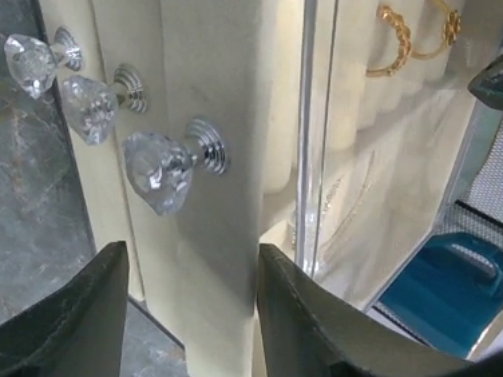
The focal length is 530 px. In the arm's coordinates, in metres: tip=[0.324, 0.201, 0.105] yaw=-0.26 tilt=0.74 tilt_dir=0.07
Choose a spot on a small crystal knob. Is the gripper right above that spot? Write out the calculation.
Small crystal knob: pixel (90, 102)
Spot straight below the gripper: (193, 250)
Offset right in the image ≈ -0.009 m
Offset up in the image ≈ 0.037 m
Image right, in the arm's axes = (cos(yaw), sin(yaw)) = (cos(-0.26), sin(-0.26)) = (0.966, -0.257)
Image up, in the arm's axes = (-sin(yaw), cos(yaw)) = (0.257, 0.966)
Move = offset right × image right + offset up × image up = -0.009 × (0.966, -0.257) + 0.037 × (0.257, 0.966) = (0.001, 0.038) m
New position = tip + move = (0.324, 0.201) + (0.001, 0.038) = (0.325, 0.239) m
Length of the move = √(0.001² + 0.038²) = 0.038 m
Lined up (within 0.02 m)? 0.038 ≥ 0.02, so no
